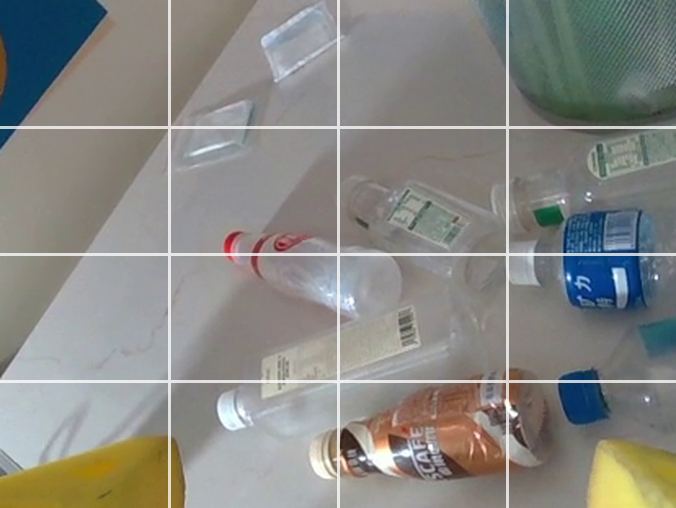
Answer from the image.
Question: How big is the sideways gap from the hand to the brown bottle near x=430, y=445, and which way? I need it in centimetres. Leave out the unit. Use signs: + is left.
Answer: -2.8

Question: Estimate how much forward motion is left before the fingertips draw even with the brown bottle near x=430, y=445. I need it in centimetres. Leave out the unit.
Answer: 21.8

